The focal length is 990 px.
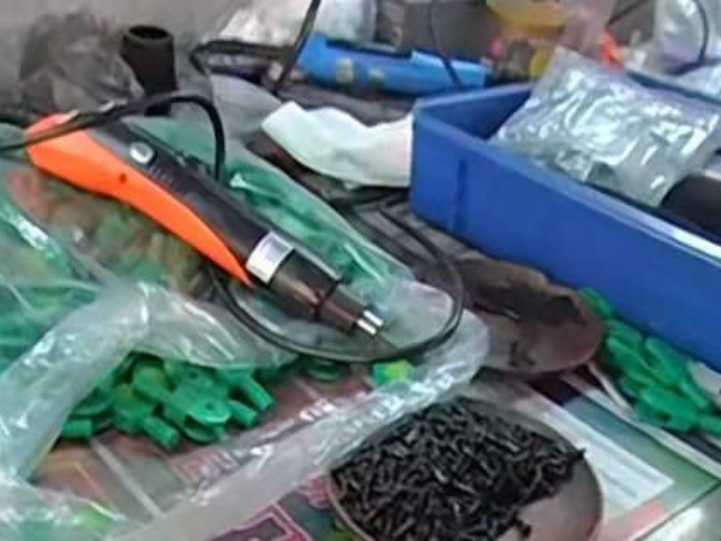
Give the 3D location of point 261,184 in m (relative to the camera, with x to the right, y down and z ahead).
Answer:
(-0.057, -0.050, 0.571)

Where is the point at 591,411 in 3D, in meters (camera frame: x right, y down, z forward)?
(0.118, 0.072, 0.502)

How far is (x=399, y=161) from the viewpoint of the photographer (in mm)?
703

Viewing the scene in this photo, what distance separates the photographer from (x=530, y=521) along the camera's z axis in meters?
0.408

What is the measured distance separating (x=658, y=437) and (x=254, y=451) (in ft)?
0.652

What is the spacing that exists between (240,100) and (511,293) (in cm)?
27.1

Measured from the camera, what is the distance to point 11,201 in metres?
0.505

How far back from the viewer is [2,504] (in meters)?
0.352

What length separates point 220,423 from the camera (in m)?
0.450

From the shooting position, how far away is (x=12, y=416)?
0.379m

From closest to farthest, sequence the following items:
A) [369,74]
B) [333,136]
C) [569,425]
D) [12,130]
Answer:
[569,425] < [12,130] < [333,136] < [369,74]

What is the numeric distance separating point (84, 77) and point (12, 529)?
0.465 metres

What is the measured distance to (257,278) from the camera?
0.506 meters

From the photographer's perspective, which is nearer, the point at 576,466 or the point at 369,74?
the point at 576,466

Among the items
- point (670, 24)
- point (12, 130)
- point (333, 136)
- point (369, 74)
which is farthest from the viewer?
point (670, 24)

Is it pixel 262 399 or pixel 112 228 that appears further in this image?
pixel 112 228

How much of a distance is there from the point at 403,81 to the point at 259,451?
49.0 cm

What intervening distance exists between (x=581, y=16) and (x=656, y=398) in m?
0.663

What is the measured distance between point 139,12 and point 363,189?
0.867 ft

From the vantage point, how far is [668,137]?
0.702 m

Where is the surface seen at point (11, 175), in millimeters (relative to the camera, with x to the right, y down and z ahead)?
(-186, -51, 532)

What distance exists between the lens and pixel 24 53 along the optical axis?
76.1 cm

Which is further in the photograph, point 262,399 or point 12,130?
point 12,130
